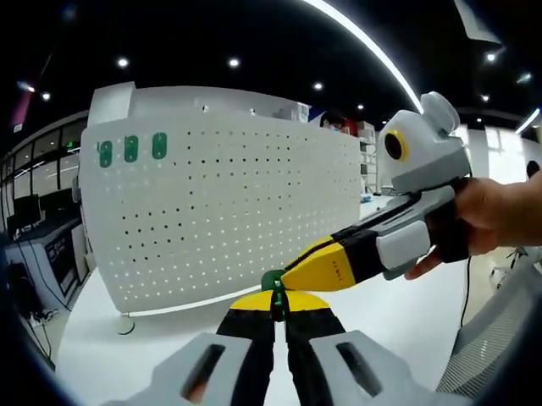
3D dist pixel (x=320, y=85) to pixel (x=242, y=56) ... 1674 mm.
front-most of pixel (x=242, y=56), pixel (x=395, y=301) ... Pixel (x=395, y=301).
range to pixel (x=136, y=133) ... 210 mm.
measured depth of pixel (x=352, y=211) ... 535 mm.
